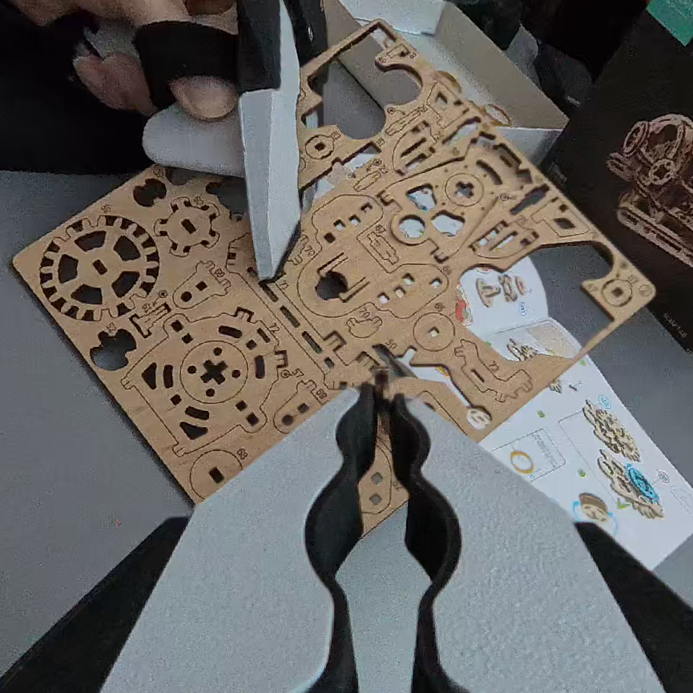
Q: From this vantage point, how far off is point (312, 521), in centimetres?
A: approximately 9.3 centimeters
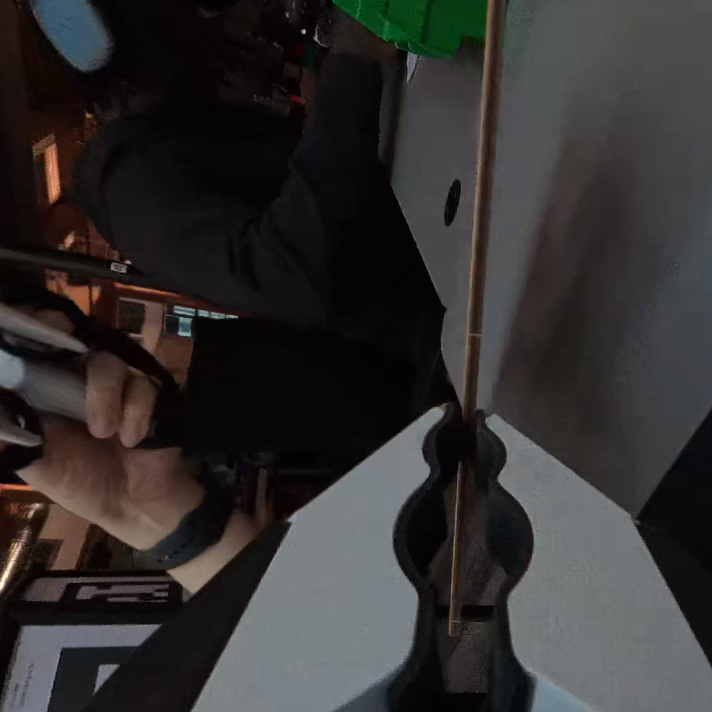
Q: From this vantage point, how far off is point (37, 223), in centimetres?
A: approximately 582.4 centimeters
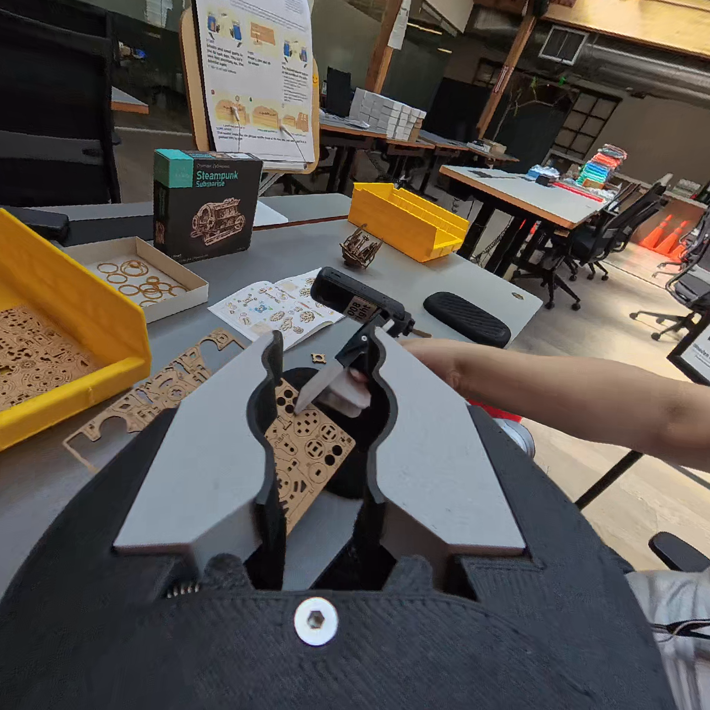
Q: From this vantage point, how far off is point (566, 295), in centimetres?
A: approximately 391.5 centimeters
